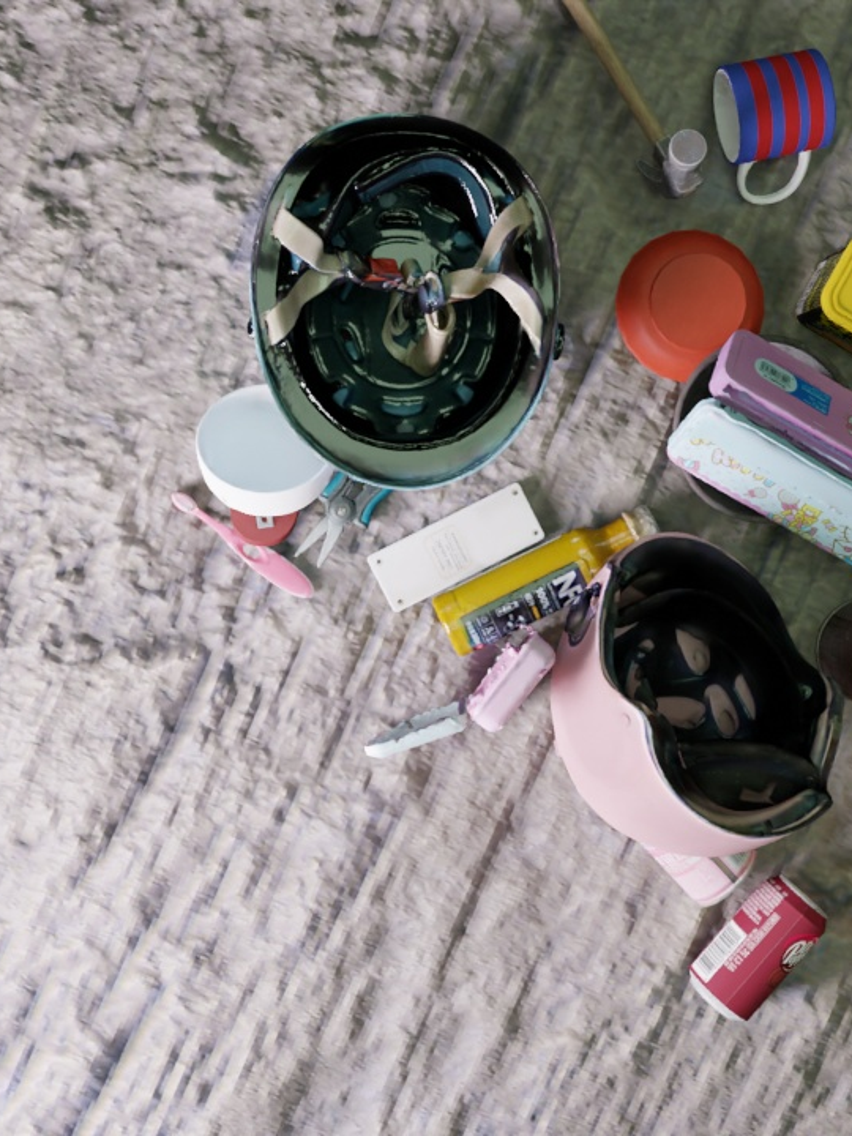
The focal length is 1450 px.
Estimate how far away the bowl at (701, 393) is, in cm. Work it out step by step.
Opposite edges: (783, 341), (709, 506)
Real size ≈ 14.4 cm
Size in the image = √((783 − 709)² + (506 − 341)²) = 181 px
Distance from the camera = focal length × real size ÷ size in the image = 1450 × 14.4 ÷ 181 = 115.4 cm
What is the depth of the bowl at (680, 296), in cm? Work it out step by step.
Opposite edges: (686, 229), (686, 380)
Real size ≈ 12.0 cm
Size in the image = 380 − 229 = 151 px
Distance from the camera = focal length × real size ÷ size in the image = 1450 × 12.0 ÷ 151 = 115.2 cm
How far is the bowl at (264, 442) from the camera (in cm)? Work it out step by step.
Opposite edges: (213, 403), (301, 510)
Real size ≈ 10.6 cm
Size in the image = √((301 − 213)² + (510 − 403)²) = 139 px
Distance from the camera = focal length × real size ÷ size in the image = 1450 × 10.6 ÷ 139 = 110.6 cm
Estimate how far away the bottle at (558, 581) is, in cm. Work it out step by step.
Opposite edges: (443, 630), (656, 523)
Real size ≈ 18.9 cm
Size in the image = √((656 − 443)² + (630 − 523)²) = 238 px
Distance from the camera = focal length × real size ÷ size in the image = 1450 × 18.9 ÷ 238 = 115.1 cm
